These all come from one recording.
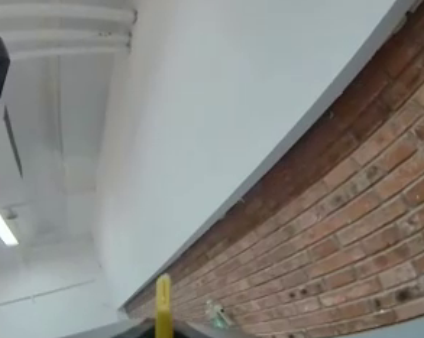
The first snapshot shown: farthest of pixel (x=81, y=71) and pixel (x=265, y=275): Pixel (x=81, y=71).
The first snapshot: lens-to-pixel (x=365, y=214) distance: 2.0 ft.
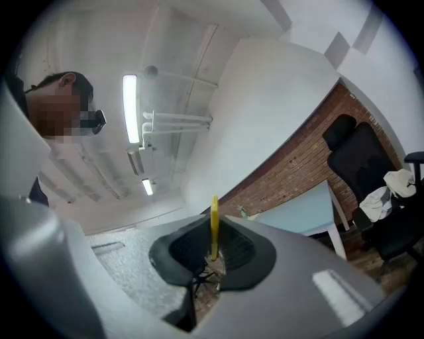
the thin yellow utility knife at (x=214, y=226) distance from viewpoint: 0.3 ft.
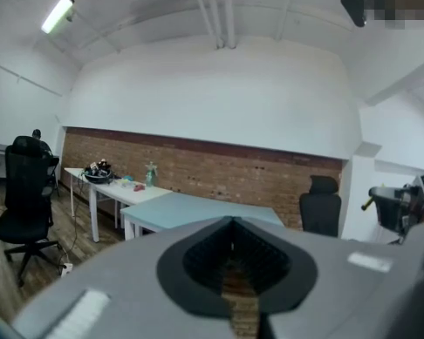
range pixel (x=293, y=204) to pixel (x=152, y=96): 7.3 ft.
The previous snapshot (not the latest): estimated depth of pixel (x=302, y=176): 3.4 ft.
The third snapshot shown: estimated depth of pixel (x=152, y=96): 5.0 ft.
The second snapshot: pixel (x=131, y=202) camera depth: 11.0 ft.
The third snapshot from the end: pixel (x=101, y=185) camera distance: 7.9 ft.
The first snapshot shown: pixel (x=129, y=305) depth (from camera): 8.6 ft.
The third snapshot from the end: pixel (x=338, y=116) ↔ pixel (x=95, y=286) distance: 13.1 ft.
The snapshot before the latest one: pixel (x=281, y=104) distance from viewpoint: 3.1 ft.
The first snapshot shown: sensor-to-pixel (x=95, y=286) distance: 10.0 ft.
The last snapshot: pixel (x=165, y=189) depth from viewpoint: 5.4 ft.
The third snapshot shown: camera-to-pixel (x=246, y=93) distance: 4.3 ft.
